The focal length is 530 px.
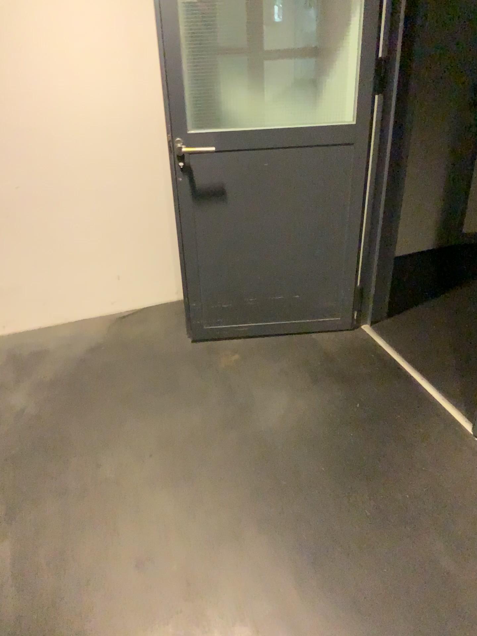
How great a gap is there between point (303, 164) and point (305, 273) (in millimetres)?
539

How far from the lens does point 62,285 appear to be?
291 cm

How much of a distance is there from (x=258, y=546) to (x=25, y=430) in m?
1.14

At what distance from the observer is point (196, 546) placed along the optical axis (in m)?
1.72

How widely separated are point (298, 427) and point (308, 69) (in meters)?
1.46

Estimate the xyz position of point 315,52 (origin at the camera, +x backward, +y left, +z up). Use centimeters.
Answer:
(-213, -31, 104)

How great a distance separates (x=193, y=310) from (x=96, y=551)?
125cm

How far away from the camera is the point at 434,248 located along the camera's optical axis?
142 inches

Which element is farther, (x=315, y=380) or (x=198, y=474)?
(x=315, y=380)

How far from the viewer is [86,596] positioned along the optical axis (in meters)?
1.59

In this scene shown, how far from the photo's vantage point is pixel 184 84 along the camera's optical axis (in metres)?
2.16

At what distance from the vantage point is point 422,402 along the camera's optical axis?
2273 mm

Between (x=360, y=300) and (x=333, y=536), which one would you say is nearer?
(x=333, y=536)

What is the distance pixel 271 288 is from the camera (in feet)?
8.63

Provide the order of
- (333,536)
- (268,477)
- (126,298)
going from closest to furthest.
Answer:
(333,536) → (268,477) → (126,298)

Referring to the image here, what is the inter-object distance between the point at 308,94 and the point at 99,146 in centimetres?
107

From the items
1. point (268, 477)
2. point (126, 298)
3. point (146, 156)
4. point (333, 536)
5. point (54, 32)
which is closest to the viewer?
point (333, 536)

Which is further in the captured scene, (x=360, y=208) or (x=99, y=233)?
(x=99, y=233)

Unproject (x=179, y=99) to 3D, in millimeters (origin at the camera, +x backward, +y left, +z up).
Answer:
(-2178, 241, 872)

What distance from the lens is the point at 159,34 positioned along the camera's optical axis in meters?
2.06

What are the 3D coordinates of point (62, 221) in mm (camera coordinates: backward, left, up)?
(-2744, 909, 467)

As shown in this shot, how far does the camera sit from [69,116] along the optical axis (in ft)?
8.26

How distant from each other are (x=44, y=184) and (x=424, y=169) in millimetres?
2274
